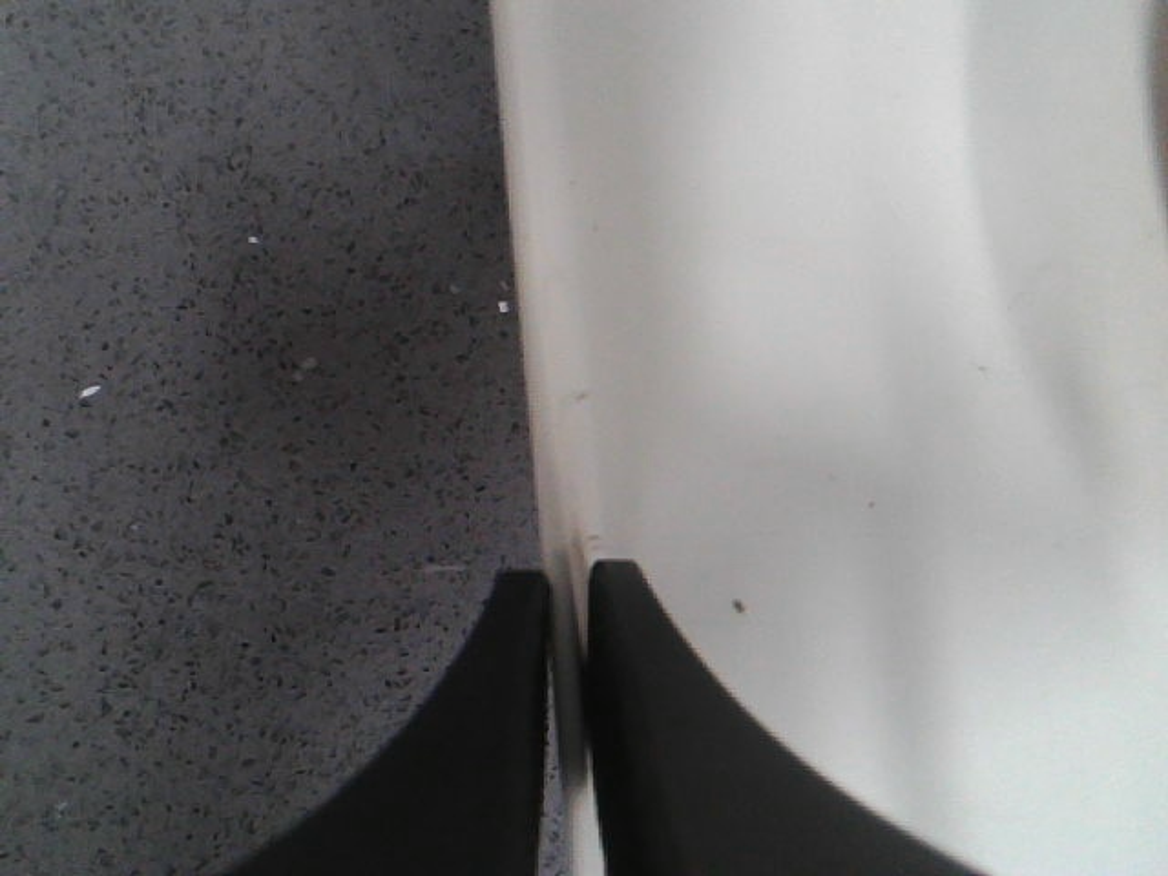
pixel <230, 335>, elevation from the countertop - 0.0 inches
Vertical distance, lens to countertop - 9.5 inches
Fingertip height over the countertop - 4.6 inches
